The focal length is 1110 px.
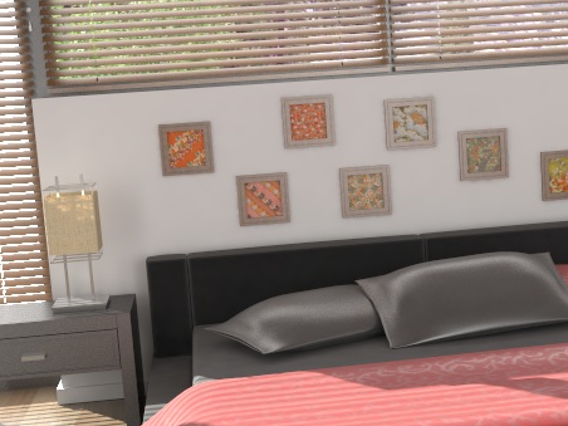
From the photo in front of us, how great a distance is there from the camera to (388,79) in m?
4.43

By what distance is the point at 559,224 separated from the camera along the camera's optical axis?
14.4 ft

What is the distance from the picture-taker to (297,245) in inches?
170

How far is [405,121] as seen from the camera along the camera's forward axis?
4447 mm

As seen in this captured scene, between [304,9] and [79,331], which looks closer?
[79,331]

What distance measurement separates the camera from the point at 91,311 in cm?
409

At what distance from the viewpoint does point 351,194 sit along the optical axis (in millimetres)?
4460

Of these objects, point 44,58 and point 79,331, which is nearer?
point 79,331

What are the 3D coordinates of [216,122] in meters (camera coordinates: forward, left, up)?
(4.39, 0.26, 0.35)

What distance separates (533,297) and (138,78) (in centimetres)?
188

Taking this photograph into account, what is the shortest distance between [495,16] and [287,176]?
3.89 ft

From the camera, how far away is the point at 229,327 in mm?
3840

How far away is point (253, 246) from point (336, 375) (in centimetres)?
130

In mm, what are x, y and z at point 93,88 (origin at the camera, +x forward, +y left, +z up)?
(4597, 771, 504)

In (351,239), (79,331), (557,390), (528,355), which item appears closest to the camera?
(557,390)

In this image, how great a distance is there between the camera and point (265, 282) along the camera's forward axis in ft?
14.0

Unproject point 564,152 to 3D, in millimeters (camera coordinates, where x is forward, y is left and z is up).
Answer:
(4502, -1145, 246)

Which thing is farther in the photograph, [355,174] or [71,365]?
[355,174]

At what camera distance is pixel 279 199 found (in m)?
4.44

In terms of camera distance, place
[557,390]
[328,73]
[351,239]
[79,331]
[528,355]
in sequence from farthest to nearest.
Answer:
1. [328,73]
2. [351,239]
3. [79,331]
4. [528,355]
5. [557,390]

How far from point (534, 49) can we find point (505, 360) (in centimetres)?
194

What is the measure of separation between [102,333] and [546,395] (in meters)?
1.77

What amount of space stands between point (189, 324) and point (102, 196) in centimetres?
61
